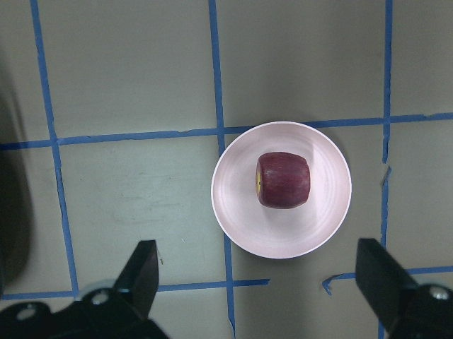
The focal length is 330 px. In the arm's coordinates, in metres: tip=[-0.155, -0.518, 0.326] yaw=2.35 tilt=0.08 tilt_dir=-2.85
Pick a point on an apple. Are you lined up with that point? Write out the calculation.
Apple: at (282, 179)
Spot straight below the gripper: (237, 164)
Offset right in the picture ≈ 0.052 m
Offset up in the picture ≈ -0.010 m
Picture right, in the arm's axes = (cos(yaw), sin(yaw)) = (cos(2.35), sin(2.35)) = (-0.703, 0.711)
Picture up, in the arm's axes = (-sin(yaw), cos(yaw)) = (-0.711, -0.703)
Move = offset right * picture right + offset up * picture up = 0.052 * (-0.703, 0.711) + (-0.010) * (-0.711, -0.703) = (-0.029, 0.044) m
Target = tip + move = (-0.155, -0.518) + (-0.029, 0.044) = (-0.184, -0.474) m
Length of the move = sqrt((-0.029)^2 + 0.044^2) = 0.053 m
Lined up (within 0.02 m)? 0.053 >= 0.02, so no
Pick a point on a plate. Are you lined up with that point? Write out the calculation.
Plate: at (267, 232)
Spot straight below the gripper: (237, 164)
Offset right in the picture ≈ 0.044 m
Offset up in the picture ≈ -0.104 m
Picture right, in the arm's axes = (cos(yaw), sin(yaw)) = (cos(2.35), sin(2.35)) = (-0.703, 0.711)
Picture up, in the arm's axes = (-sin(yaw), cos(yaw)) = (-0.711, -0.703)
Move = offset right * picture right + offset up * picture up = 0.044 * (-0.703, 0.711) + (-0.104) * (-0.711, -0.703) = (0.043, 0.104) m
Target = tip + move = (-0.155, -0.518) + (0.043, 0.104) = (-0.112, -0.414) m
Length of the move = sqrt(0.043^2 + 0.104^2) = 0.113 m
Lined up (within 0.02 m)? 0.113 >= 0.02, so no
